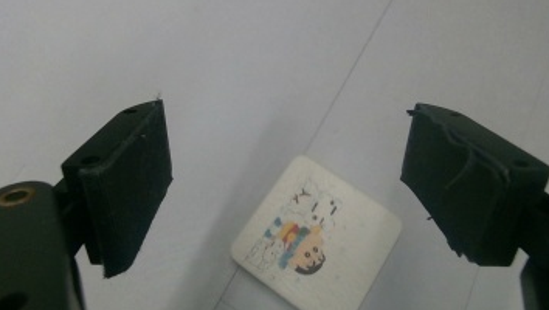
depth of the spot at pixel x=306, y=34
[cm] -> The spot at pixel x=306, y=34 sits about 18.6 cm away.
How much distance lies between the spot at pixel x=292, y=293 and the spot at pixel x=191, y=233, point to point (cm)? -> Just about 5.1 cm.
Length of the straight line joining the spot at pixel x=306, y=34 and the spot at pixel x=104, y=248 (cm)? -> They're about 15.2 cm apart.
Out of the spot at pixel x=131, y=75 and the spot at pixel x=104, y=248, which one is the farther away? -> It would be the spot at pixel x=131, y=75.
